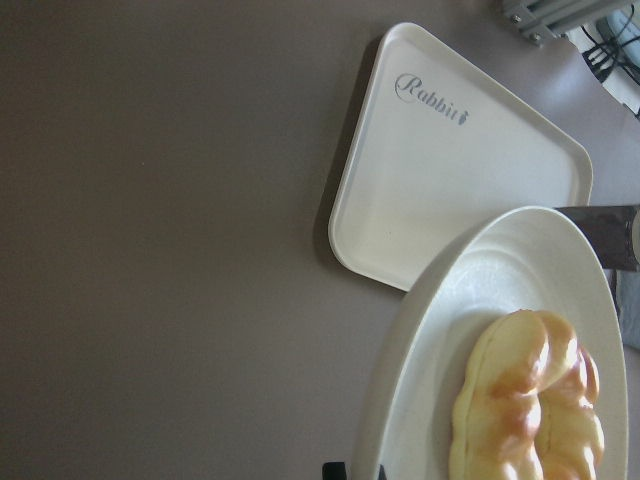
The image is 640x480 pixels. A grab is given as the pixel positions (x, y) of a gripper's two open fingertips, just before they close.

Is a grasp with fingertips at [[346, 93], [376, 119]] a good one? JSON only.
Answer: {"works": true}

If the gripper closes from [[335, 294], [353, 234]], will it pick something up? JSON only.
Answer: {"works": true}

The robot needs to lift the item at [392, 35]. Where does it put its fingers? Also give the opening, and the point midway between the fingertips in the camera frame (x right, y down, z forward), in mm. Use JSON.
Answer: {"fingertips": [[344, 115], [371, 132]], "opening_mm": 28, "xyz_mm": [31, -98, 384]}

